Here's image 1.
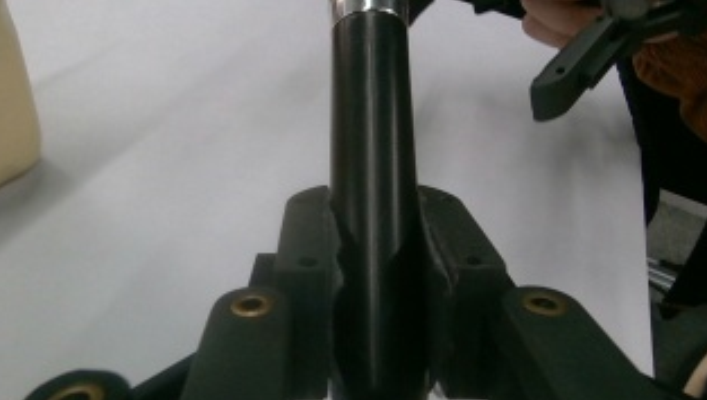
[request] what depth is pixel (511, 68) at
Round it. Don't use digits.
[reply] Seventeen inches
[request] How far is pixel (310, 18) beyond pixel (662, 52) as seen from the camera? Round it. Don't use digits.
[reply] Four inches
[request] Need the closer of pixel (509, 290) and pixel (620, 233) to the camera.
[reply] Pixel (509, 290)
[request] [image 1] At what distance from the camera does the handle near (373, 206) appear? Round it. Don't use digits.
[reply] Four inches
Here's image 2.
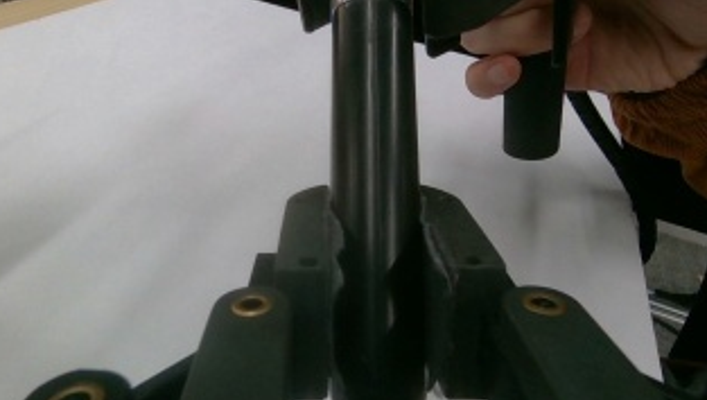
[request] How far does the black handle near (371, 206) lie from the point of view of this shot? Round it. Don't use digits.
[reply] Four inches
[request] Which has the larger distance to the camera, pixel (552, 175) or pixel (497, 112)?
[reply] Pixel (497, 112)
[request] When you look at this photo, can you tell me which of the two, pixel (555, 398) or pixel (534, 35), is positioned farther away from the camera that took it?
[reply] Pixel (534, 35)
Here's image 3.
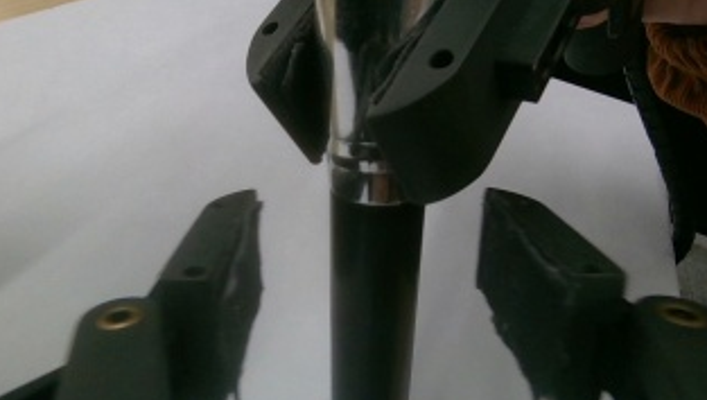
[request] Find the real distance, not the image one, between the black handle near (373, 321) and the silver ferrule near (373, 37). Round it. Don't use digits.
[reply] Two inches
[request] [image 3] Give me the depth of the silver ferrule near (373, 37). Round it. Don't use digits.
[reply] Three inches
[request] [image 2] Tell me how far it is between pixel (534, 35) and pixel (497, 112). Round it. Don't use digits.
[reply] Nine inches
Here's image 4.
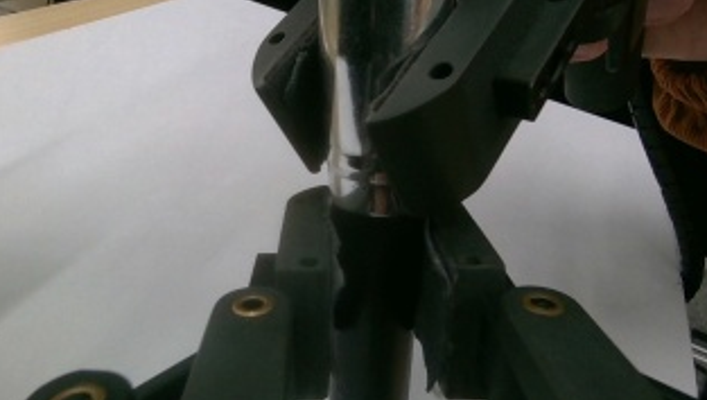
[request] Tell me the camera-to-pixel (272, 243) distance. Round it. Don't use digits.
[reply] Ten inches
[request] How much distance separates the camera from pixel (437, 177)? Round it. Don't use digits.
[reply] Three inches
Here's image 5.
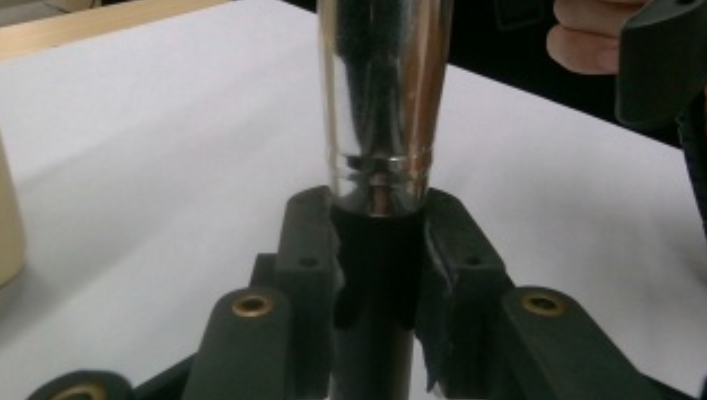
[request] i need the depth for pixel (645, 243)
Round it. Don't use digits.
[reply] Thirteen inches
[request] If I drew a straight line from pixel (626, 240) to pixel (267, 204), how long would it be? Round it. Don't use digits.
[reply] Nine inches
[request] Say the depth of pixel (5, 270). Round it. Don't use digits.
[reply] Eight inches
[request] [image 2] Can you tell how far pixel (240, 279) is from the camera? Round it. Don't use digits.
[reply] Nine inches
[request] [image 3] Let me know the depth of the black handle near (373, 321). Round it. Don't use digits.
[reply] Three inches
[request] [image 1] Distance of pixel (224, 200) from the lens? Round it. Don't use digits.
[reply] Ten inches
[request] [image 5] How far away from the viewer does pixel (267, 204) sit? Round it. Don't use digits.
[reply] Eleven inches
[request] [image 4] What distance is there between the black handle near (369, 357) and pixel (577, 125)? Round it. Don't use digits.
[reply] Sixteen inches
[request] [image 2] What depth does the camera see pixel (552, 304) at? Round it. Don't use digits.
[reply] Three inches
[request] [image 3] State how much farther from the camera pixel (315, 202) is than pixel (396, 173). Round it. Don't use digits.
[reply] Eight inches
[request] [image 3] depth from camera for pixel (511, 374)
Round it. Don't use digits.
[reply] Eight inches
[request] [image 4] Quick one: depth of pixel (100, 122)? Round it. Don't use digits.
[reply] Twelve inches
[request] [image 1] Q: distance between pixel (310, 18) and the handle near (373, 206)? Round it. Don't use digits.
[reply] Fifteen inches
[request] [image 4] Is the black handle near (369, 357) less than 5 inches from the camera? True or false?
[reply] True
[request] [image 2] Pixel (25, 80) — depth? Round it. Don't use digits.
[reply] Thirteen inches
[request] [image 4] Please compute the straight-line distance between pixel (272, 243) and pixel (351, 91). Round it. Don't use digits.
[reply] Eight inches
